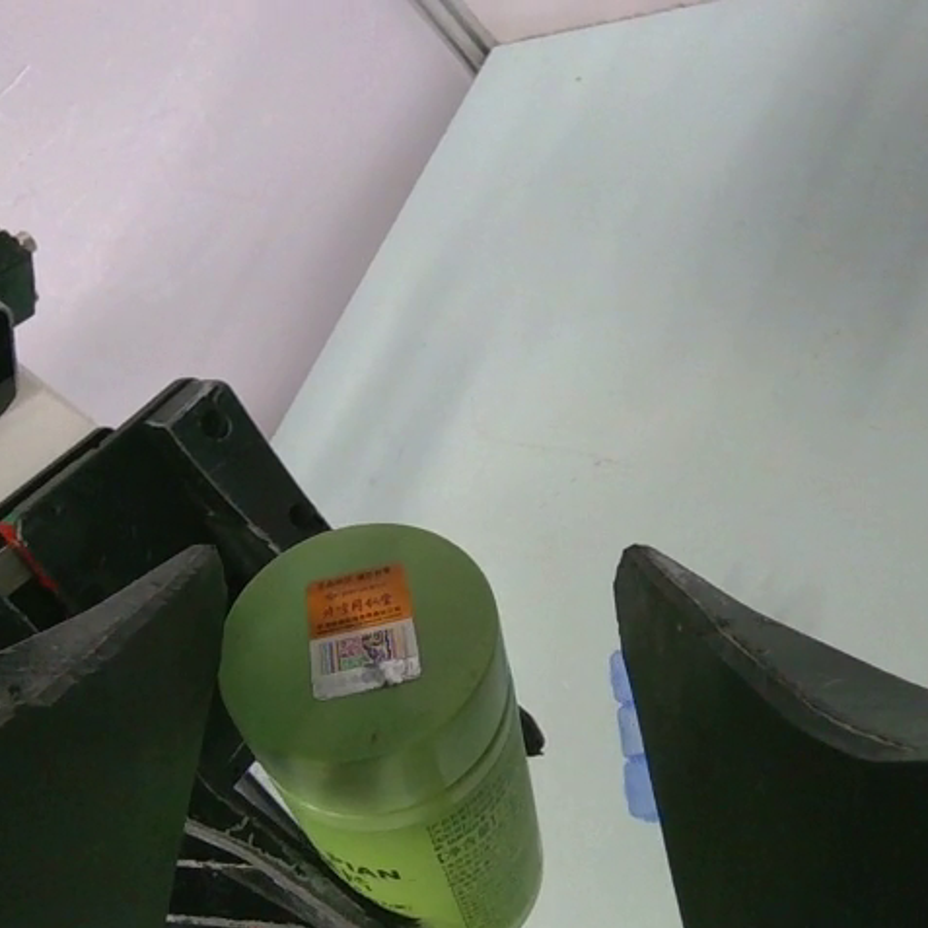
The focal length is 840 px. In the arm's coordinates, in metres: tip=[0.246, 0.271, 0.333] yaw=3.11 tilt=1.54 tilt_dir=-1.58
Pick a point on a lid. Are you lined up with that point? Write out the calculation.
Lid: pixel (366, 749)
Going straight down, the gripper lands at: (915, 864)
Offset right in the picture ≈ -0.004 m
Offset up in the picture ≈ -0.034 m (measured in the arm's xy plane; from this camera angle, the point appears above the landing spot)
Picture right, in the arm's axes = (cos(yaw), sin(yaw)) = (cos(3.11), sin(3.11)) = (-1.000, 0.032)
Picture up, in the arm's axes = (-sin(yaw), cos(yaw)) = (-0.032, -1.000)
Move = offset right · picture right + offset up · picture up = -0.004 · (-1.000, 0.032) + (-0.034) · (-0.032, -1.000) = (0.005, 0.034) m
Goal = tip + move = (0.246, 0.271) + (0.005, 0.034) = (0.251, 0.305) m
Distance to move = √(0.005² + 0.034²) = 0.034 m
Lined up (within 0.02 m)? 0.034 ≥ 0.02, so no
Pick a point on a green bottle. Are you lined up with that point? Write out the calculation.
Green bottle: pixel (366, 685)
Going straight down, the gripper lands at: (915, 864)
Offset right in the picture ≈ -0.004 m
Offset up in the picture ≈ -0.023 m (measured in the arm's xy plane; from this camera angle, the point appears above the landing spot)
Picture right, in the arm's axes = (cos(yaw), sin(yaw)) = (cos(3.11), sin(3.11)) = (-1.000, 0.032)
Picture up, in the arm's axes = (-sin(yaw), cos(yaw)) = (-0.032, -1.000)
Move = offset right · picture right + offset up · picture up = -0.004 · (-1.000, 0.032) + (-0.023) · (-0.032, -1.000) = (0.005, 0.023) m
Goal = tip + move = (0.246, 0.271) + (0.005, 0.023) = (0.251, 0.294) m
Distance to move = √(0.005² + 0.023²) = 0.024 m
Lined up (within 0.02 m)? 0.024 ≥ 0.02, so no
